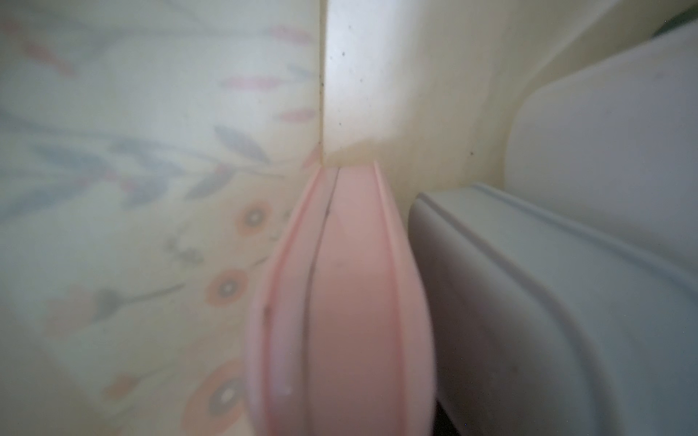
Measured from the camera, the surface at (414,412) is six centimetres away.
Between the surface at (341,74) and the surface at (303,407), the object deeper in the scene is the surface at (341,74).
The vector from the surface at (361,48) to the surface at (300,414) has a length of ten centimetres.
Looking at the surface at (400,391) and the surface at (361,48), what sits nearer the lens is the surface at (400,391).
